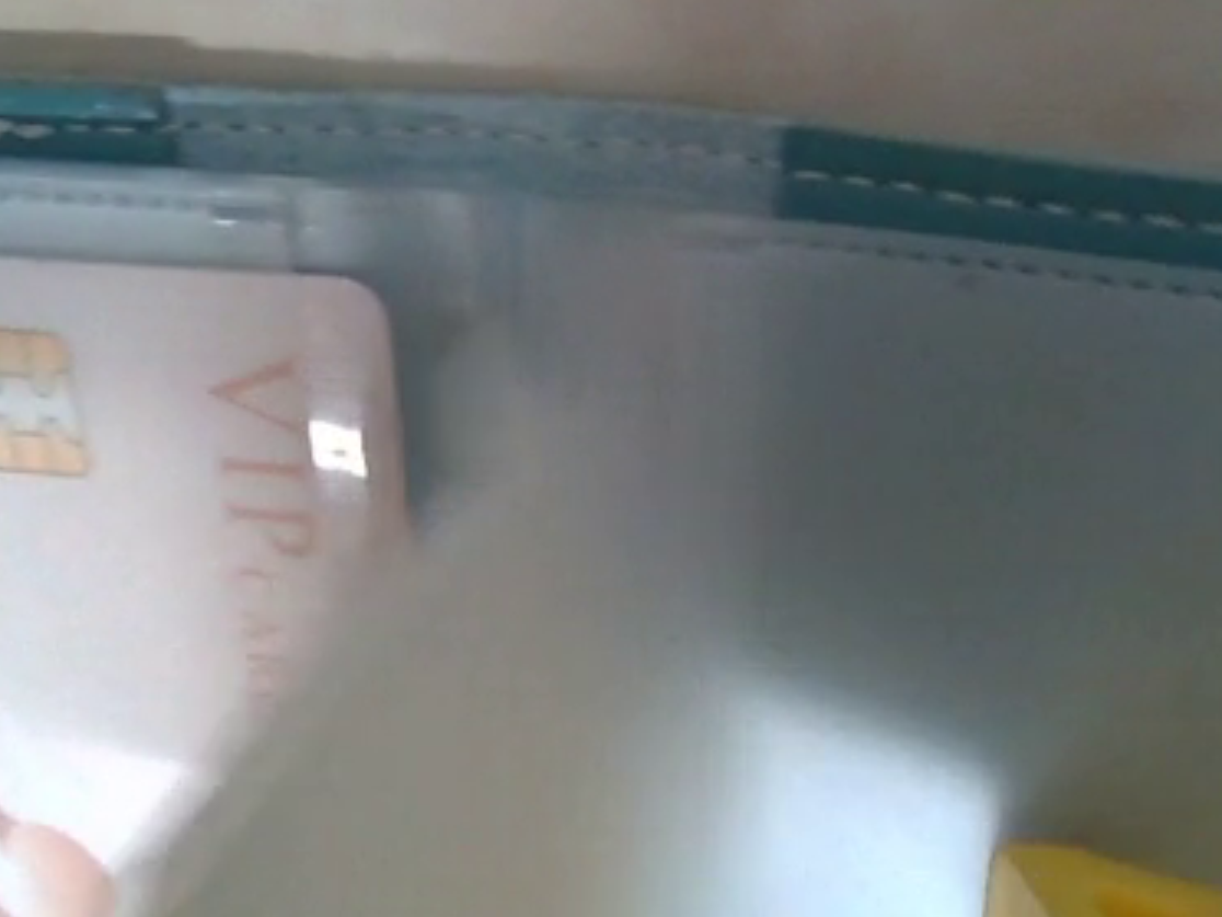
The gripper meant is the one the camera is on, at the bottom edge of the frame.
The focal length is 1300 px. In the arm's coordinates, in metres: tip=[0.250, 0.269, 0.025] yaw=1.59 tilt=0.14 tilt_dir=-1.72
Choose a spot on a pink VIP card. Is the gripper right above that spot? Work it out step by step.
Pink VIP card: pixel (44, 517)
Spot straight below the gripper: (746, 799)
Gap right in the image ~ -0.057 m
Gap up in the image ~ 0.021 m
Image right, in the arm's axes = (cos(yaw), sin(yaw)) = (cos(1.59), sin(1.59)) = (-0.019, 1.000)
Image up, in the arm's axes = (-sin(yaw), cos(yaw)) = (-1.000, -0.019)
Move = gap right * image right + gap up * image up = -0.057 * (-0.019, 1.000) + 0.021 * (-1.000, -0.019) = (-0.020, -0.057) m
Goal = tip + move = (0.250, 0.269) + (-0.020, -0.057) = (0.230, 0.212) m
Distance to move = sqrt((-0.020)**2 + (-0.057)**2) = 0.060 m
Lined up (within 0.02 m)? 0.060 >= 0.02, so no
